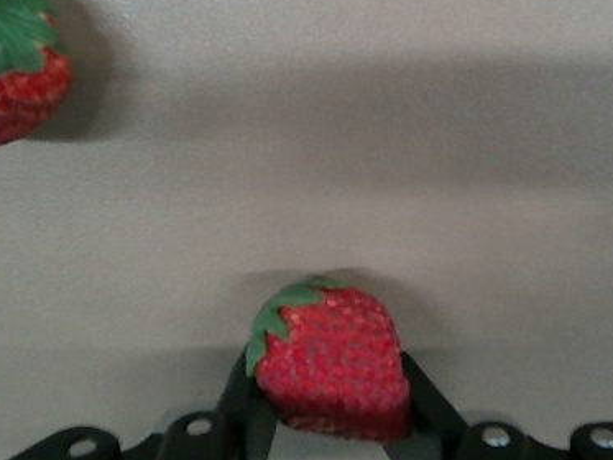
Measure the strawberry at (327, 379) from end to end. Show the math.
Real size ≈ 3.3 cm
Edge pixels: (327, 278), (327, 434)
Apparent size = 434 - 278 = 156 px
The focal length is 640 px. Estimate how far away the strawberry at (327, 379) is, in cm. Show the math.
Depth = focal length · real size / apparent size = 640 · 3.3 / 156 = 13.5 cm
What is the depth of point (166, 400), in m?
0.16
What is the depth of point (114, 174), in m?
0.14
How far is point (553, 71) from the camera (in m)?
0.14
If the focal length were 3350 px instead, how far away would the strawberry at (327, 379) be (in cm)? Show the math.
Depth = focal length · real size / apparent size = 3350 · 3.3 / 156 = 70.9 cm
